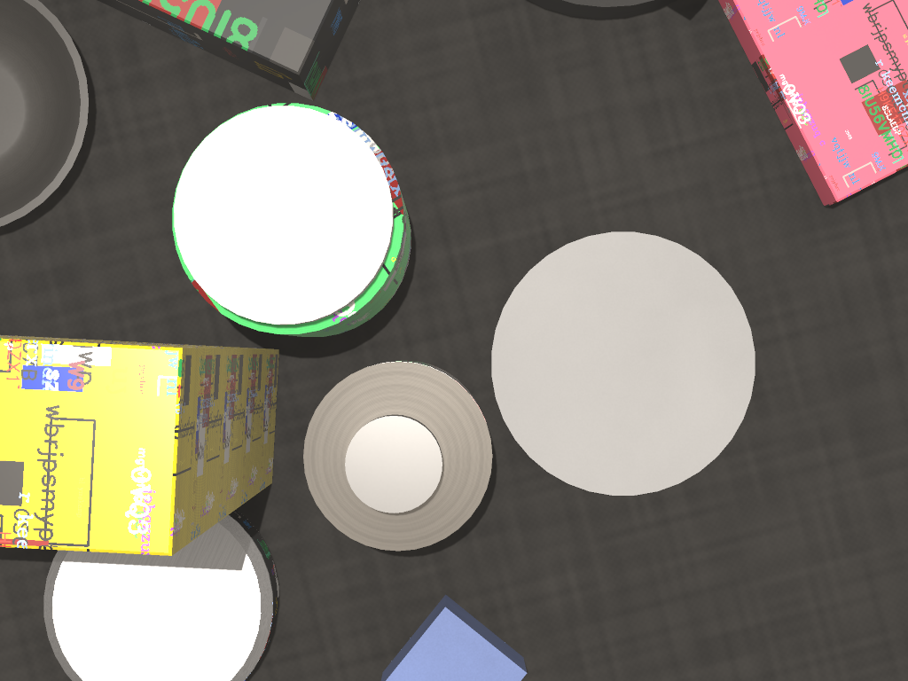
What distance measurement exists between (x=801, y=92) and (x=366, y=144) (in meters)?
0.190

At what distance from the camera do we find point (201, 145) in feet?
2.097

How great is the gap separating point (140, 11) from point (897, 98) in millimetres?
283

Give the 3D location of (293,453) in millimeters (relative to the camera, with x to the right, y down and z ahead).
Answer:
(-62, 44, 784)

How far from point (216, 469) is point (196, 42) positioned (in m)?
0.232

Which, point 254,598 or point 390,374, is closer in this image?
point 390,374

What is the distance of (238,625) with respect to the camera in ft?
2.457

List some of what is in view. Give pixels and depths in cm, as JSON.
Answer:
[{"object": "coaster", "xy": [622, 363], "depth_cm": 78.1}, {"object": "can", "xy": [165, 609], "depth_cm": 74.9}]

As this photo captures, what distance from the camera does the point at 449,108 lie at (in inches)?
30.91

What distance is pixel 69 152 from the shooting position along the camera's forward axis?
757 millimetres

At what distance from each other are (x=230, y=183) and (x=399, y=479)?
10.7 centimetres

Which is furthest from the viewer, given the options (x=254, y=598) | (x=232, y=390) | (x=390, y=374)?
(x=254, y=598)

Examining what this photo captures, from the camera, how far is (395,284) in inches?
28.98

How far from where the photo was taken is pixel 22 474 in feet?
1.649

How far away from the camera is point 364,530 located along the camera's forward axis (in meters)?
0.665

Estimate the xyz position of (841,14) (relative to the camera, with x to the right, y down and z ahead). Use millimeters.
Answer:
(145, -122, 759)

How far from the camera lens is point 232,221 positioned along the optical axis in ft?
2.093
